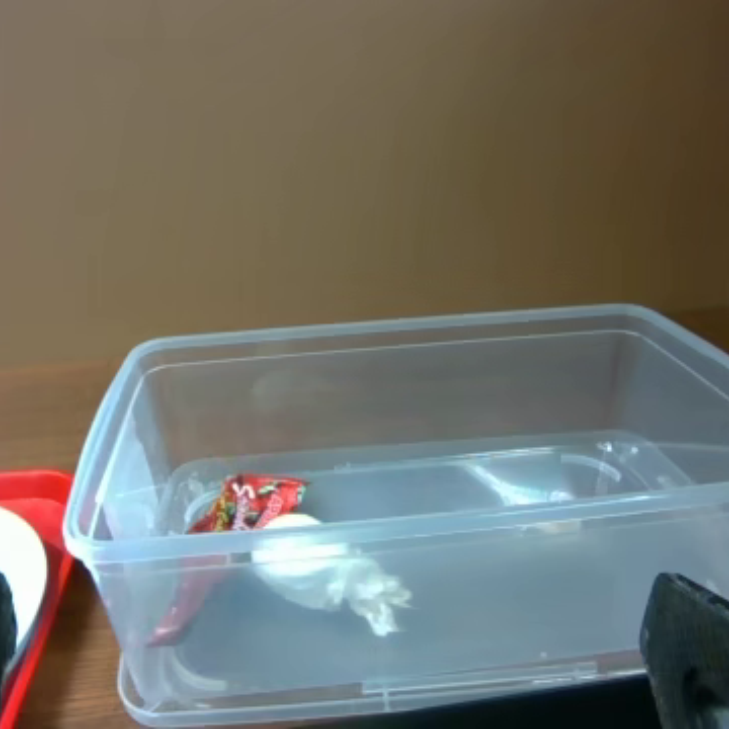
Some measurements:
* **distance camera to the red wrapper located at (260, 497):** 15.3 inches.
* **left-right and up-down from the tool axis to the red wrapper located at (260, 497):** Left by 1.7 inches, down by 6.4 inches.
